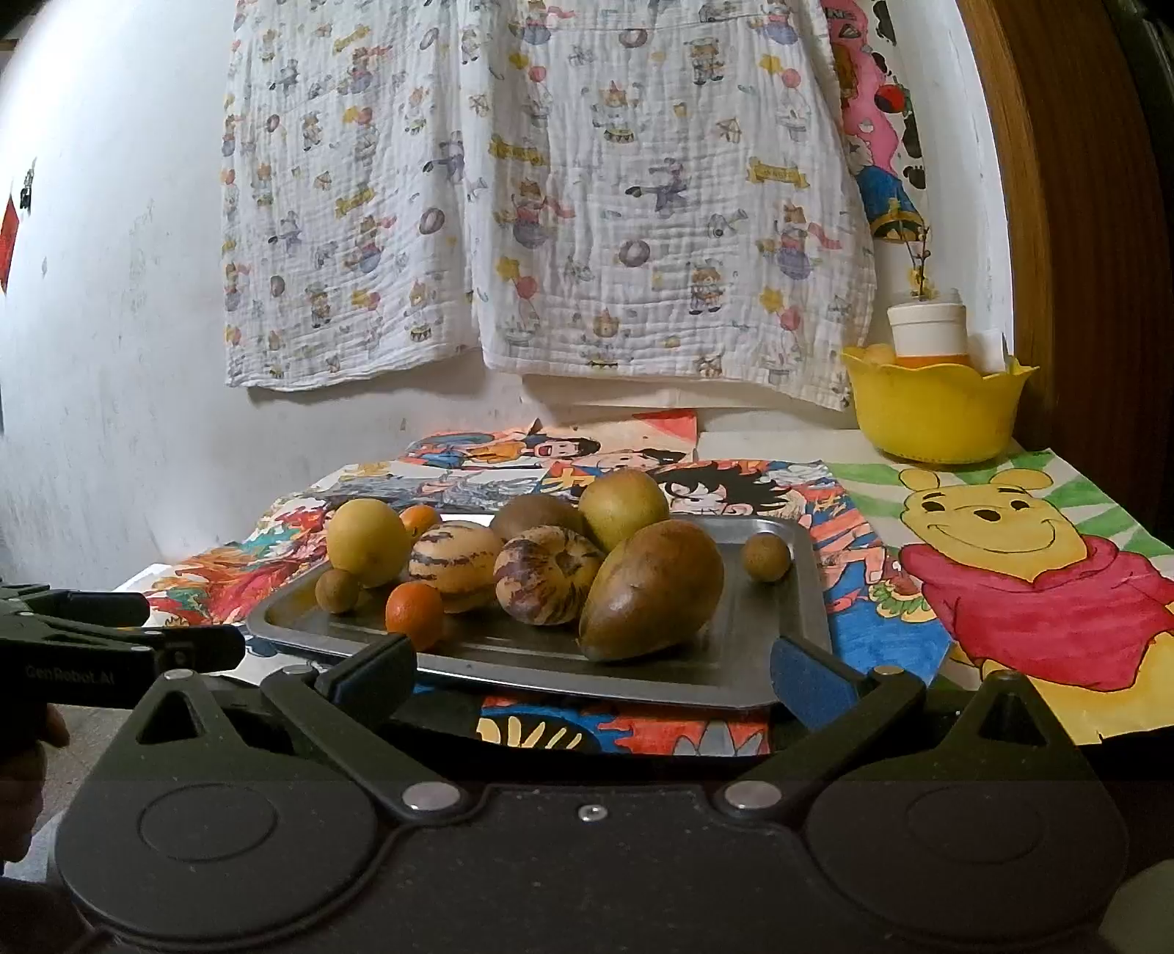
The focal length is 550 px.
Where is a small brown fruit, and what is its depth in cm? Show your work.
Location: (764, 555)
Endpoints: (755, 534), (777, 580)
Size in pixels = √((777 − 755)² + (580 − 534)²) = 51 px
Physical size ≈ 2.8 cm
Depth = focal length × physical size / size in pixels = 550 × 2.8 / 51 = 30.2 cm
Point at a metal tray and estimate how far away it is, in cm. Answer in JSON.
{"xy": [723, 671], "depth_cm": 21.8}
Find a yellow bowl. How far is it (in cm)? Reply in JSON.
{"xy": [939, 412], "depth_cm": 40.7}
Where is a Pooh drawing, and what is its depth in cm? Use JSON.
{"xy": [1045, 601], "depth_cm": 22.6}
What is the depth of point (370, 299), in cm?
68.9
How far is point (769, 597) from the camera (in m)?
0.27
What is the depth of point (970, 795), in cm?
4.7
